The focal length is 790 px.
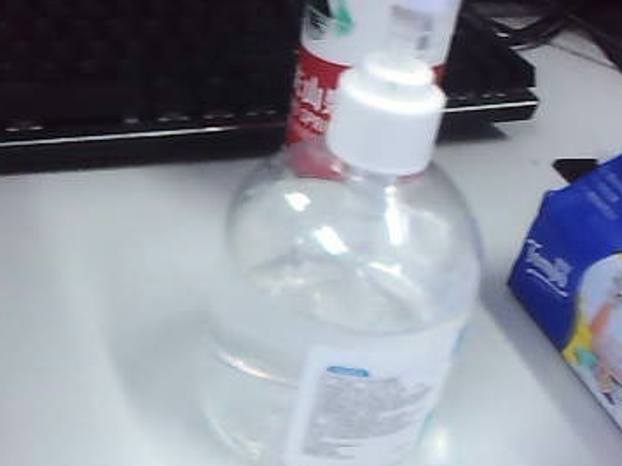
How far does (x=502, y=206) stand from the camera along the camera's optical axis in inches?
17.05

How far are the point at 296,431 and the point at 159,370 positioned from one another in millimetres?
71

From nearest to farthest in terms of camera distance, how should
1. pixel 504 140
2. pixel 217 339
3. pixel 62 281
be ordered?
pixel 217 339
pixel 62 281
pixel 504 140

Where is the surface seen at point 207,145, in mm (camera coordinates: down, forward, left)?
(-44, 407, 53)

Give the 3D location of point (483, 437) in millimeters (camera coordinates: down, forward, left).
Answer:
(76, 290, -64)

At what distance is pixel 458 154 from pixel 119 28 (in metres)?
0.202

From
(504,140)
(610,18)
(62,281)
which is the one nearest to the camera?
(62,281)

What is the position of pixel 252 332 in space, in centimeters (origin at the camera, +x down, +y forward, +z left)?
(2.9, 22.7, 1.7)

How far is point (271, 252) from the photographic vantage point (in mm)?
220

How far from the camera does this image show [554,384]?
0.320 m

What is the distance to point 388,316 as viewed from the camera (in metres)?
0.216

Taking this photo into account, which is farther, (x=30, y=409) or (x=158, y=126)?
(x=158, y=126)

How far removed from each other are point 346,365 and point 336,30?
15.5 centimetres

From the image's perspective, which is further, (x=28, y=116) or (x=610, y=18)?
(x=610, y=18)

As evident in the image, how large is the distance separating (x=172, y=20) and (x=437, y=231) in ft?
0.895

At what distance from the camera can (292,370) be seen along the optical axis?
0.226 m

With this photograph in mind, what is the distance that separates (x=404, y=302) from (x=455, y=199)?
37 millimetres

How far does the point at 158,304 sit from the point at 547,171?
263 mm

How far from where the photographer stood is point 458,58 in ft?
1.572

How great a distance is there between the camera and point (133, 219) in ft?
1.192

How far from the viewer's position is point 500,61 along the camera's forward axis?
47.9 centimetres

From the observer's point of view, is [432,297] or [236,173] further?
[236,173]

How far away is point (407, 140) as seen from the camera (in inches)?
8.40
